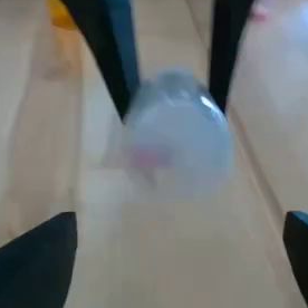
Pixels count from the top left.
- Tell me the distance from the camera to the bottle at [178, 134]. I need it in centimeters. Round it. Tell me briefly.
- The depth is 11 centimetres.
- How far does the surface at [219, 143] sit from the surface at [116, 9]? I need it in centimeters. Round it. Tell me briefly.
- Best guess: 6 centimetres.
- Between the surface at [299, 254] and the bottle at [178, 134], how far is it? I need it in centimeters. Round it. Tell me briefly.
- About 5 centimetres.
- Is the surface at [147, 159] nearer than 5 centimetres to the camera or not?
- no
